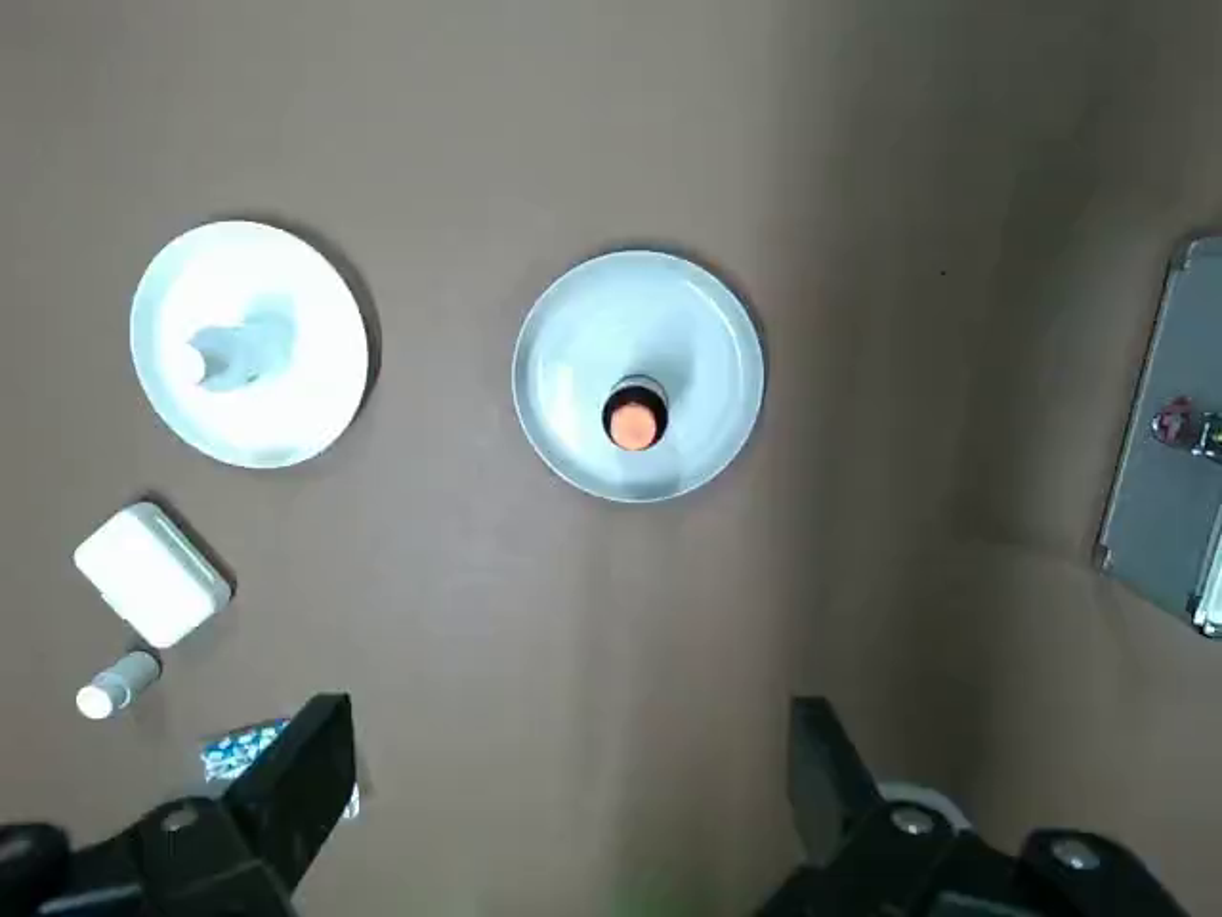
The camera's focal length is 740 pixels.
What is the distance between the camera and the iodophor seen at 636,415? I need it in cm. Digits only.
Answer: 46.7
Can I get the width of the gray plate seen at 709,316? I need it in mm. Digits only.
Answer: 186
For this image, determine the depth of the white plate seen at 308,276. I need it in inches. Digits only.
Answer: 21.4
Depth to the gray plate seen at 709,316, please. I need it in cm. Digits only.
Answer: 54.6
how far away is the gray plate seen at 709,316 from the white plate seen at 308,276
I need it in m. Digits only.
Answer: 0.297
